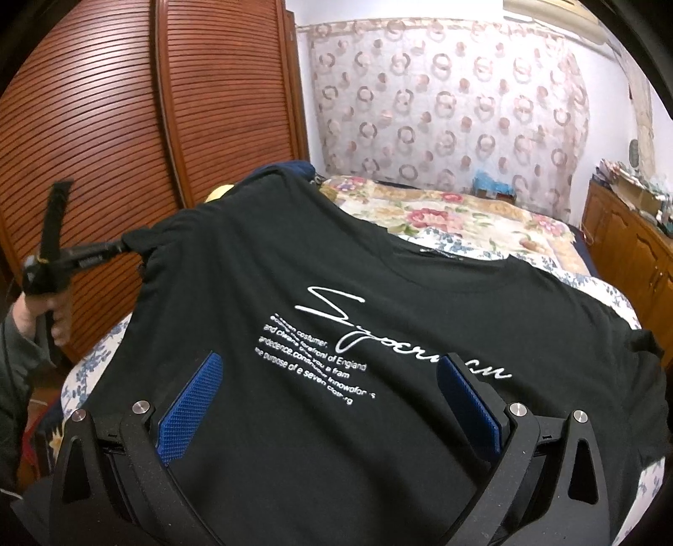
How far back from the lens is the spot at (399, 83)? Report lengths in metres. Format: JSON -> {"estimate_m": 1.51}
Tell me how far it is between the spot at (399, 83) and the spot at (464, 143). Report lengths in metres. Format: JSON -> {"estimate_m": 0.67}
How far into the scene is the spot at (247, 310), counting from the camera? Report lengths in metres. Format: JSON -> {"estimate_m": 0.23}
Guess how far the spot at (464, 143) is from the lens. Report lengths in metres. Format: JSON -> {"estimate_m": 1.56}
